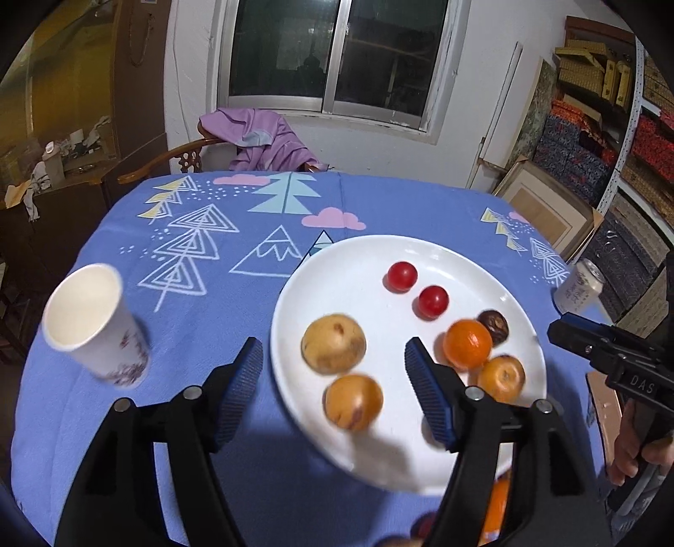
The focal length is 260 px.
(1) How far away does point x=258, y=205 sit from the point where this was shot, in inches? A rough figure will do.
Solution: The depth is 14 inches.
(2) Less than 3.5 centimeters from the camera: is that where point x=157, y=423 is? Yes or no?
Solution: No.
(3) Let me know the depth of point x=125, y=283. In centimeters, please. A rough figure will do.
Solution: I'd estimate 22 centimeters.
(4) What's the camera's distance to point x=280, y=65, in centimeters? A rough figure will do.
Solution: Estimated at 93 centimeters.
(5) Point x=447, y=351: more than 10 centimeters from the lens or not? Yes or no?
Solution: Yes.
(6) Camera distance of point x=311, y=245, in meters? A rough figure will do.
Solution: Point x=311, y=245 sits about 0.31 meters away.
